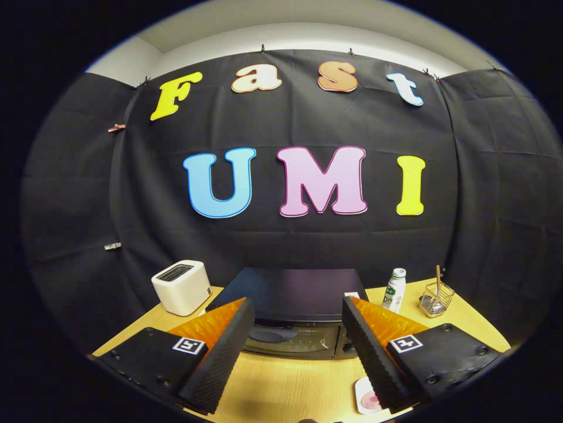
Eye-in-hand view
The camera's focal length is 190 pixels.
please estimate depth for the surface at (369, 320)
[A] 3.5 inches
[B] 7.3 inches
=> A
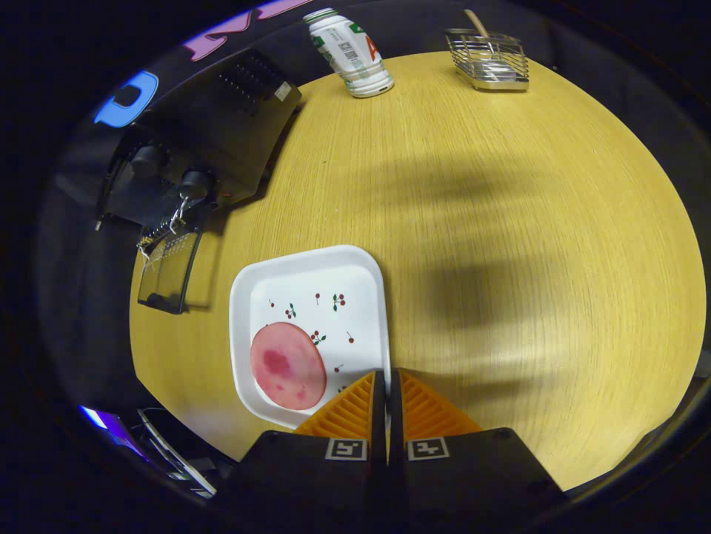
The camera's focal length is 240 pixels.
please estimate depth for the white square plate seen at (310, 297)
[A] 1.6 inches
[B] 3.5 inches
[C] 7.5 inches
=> C
